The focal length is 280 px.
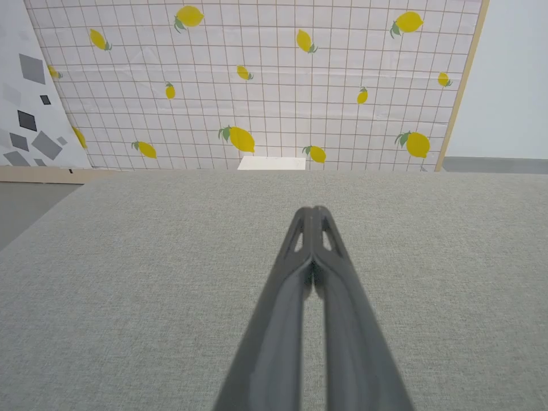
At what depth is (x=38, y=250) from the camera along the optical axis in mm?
327

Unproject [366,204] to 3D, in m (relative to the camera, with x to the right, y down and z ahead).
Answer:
(0.119, -0.002, 0.349)

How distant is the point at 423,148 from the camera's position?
882mm

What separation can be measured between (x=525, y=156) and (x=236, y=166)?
3.839 ft

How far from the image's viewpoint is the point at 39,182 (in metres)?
1.195

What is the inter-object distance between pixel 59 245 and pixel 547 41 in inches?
54.01

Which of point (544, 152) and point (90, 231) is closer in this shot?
point (90, 231)

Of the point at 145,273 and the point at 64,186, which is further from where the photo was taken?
the point at 64,186

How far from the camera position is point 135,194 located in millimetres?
413

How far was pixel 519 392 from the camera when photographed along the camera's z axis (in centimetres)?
17.0

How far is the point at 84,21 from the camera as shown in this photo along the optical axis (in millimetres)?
786

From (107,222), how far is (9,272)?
101 millimetres

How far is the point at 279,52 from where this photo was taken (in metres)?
0.774

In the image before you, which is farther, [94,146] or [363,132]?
[94,146]

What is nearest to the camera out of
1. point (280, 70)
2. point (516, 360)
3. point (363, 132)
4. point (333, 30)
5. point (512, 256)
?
point (516, 360)

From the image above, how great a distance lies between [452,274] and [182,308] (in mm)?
247

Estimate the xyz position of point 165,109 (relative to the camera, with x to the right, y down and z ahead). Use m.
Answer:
(-0.347, -0.310, 0.919)

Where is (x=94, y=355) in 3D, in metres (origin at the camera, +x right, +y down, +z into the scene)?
(-0.135, 0.113, 0.221)

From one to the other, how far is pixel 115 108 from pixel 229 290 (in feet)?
3.014

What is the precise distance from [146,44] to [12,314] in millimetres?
794

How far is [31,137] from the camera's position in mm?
1049

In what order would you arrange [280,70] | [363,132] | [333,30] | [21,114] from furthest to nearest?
[21,114] → [363,132] → [280,70] → [333,30]

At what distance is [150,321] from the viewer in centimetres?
24.0
